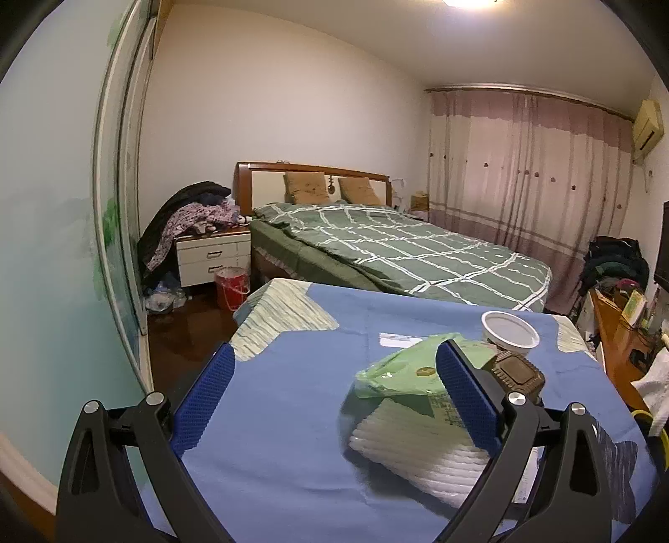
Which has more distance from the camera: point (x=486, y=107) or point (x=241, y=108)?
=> Point (x=486, y=107).
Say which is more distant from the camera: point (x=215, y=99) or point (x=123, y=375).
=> Point (x=215, y=99).
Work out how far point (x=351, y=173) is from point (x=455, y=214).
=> Roughly 148cm.
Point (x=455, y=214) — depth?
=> Roughly 304cm.
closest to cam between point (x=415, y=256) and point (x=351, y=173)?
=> Point (x=415, y=256).
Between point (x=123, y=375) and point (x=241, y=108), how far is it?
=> Roughly 219cm.
